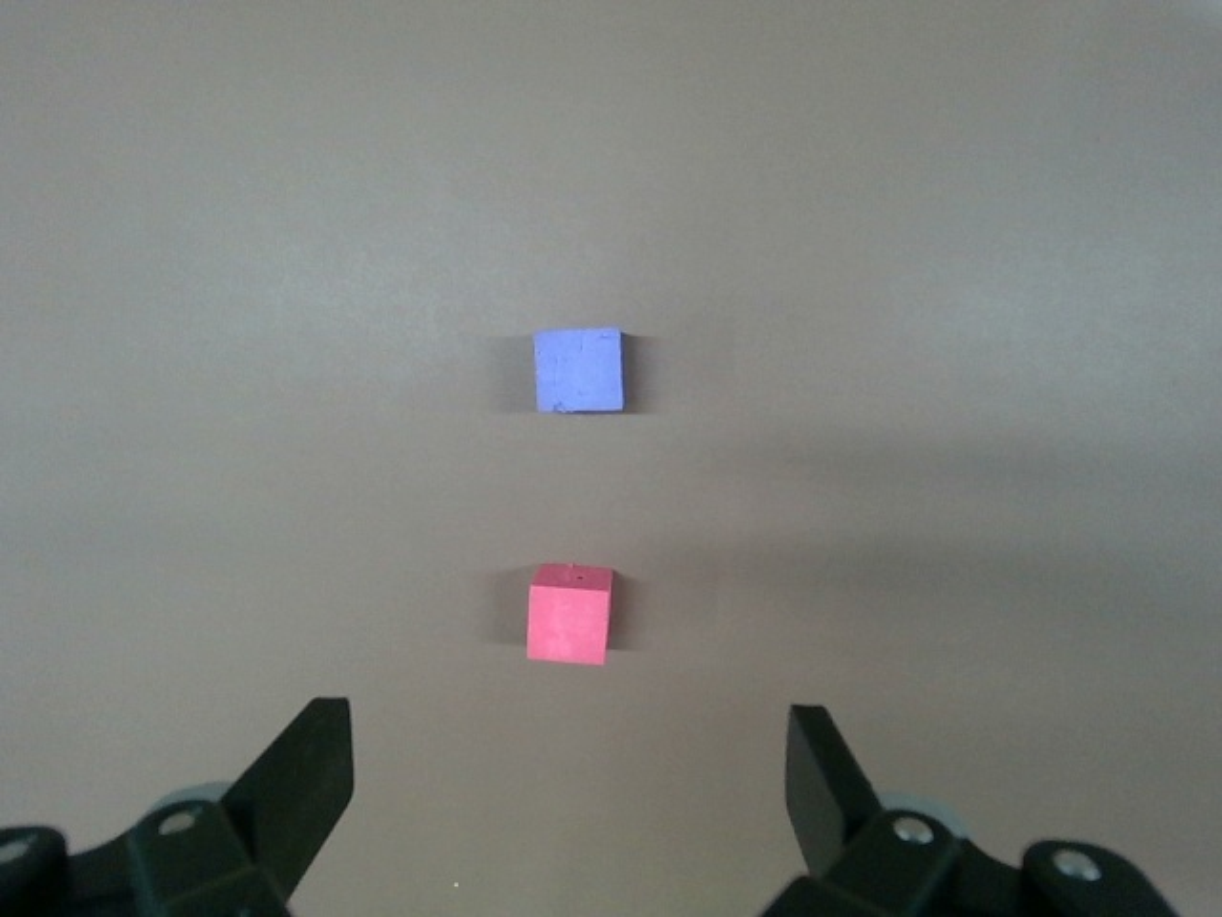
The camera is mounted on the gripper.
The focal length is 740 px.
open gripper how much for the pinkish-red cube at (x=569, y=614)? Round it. 6 centimetres
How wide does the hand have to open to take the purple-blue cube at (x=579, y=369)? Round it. 6 centimetres
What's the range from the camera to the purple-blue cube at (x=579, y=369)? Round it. 53 centimetres
